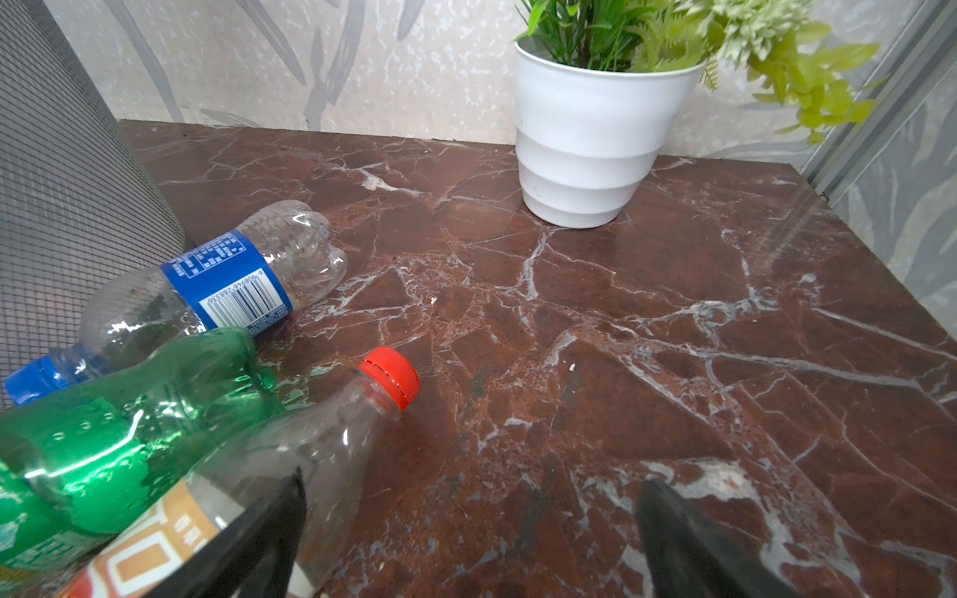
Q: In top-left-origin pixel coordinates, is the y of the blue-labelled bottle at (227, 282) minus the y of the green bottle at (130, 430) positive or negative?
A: negative
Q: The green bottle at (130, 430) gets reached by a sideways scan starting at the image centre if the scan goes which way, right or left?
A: left
